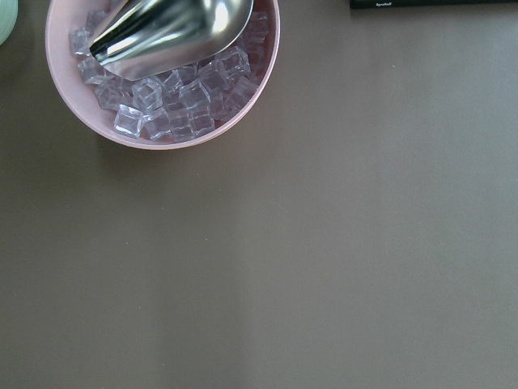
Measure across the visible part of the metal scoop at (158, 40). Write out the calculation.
True size ≈ 13.5 cm
Opposite edges: (91, 40), (235, 40)
Size in the image = 235 − 91 = 144 px
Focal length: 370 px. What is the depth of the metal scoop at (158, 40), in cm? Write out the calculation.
Distance = focal length × true size / size in the image = 370 × 13.5 / 144 = 34.7 cm
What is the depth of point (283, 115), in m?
0.411
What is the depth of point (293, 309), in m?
0.401
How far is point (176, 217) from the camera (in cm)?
41.1
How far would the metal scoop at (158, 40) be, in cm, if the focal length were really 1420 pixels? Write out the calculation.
Distance = focal length × true size / size in the image = 1420 × 13.5 / 144 = 133.1 cm
